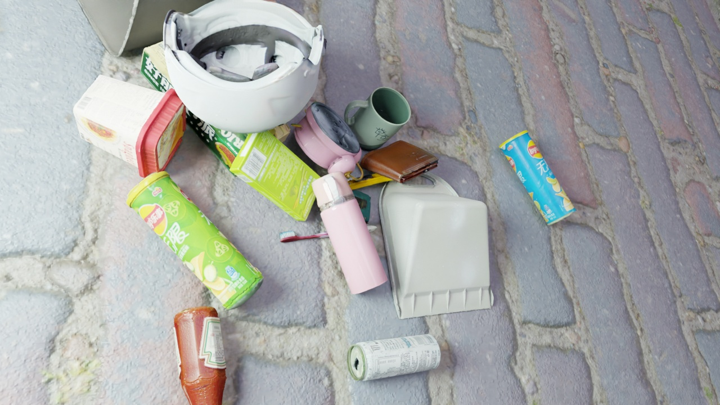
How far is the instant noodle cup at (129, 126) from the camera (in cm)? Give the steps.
Edges: (88, 88), (178, 146)
Real size across the view ≈ 15.7 cm
Apparent size = √((178 - 88)² + (146 - 88)²) = 107 px
Focal length ≈ 520 px
Depth = focal length · real size / apparent size = 520 · 15.7 / 107 = 76.3 cm
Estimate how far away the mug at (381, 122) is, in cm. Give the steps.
Edges: (353, 132), (406, 99)
Real size across the view ≈ 11.7 cm
Apparent size = √((406 - 353)² + (132 - 99)²) = 62 px
Depth = focal length · real size / apparent size = 520 · 11.7 / 62 = 98.1 cm
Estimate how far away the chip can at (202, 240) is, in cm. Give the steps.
Edges: (140, 182), (250, 297)
Real size across the view ≈ 23.0 cm
Apparent size = √((250 - 140)² + (297 - 182)²) = 159 px
Depth = focal length · real size / apparent size = 520 · 23.0 / 159 = 75.2 cm
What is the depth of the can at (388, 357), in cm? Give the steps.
Edges: (347, 363), (440, 351)
Real size across the view ≈ 15.0 cm
Apparent size = √((440 - 347)² + (363 - 351)²) = 94 px
Depth = focal length · real size / apparent size = 520 · 15.0 / 94 = 83.0 cm
